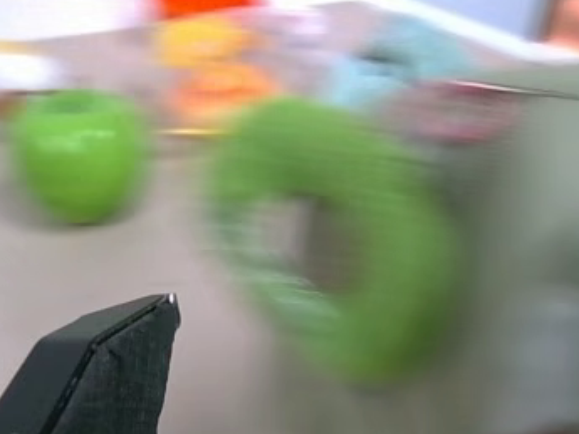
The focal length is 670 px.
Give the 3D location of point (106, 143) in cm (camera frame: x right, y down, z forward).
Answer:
(-9.6, -3.9, 36.5)

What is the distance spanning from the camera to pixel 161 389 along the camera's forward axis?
0.317 feet

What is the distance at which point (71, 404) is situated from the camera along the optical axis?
0.223 ft

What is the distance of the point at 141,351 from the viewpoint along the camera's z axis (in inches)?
3.50

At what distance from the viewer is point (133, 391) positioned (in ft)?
0.279

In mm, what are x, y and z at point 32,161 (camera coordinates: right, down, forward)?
(-137, -29, 370)

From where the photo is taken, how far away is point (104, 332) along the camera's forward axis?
81 millimetres

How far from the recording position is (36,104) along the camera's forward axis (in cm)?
38.3

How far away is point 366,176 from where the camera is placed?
15.5 cm

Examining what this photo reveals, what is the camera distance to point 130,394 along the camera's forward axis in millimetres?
83

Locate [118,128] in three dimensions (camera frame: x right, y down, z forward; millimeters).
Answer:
(-91, -47, 370)

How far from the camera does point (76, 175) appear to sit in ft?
1.193
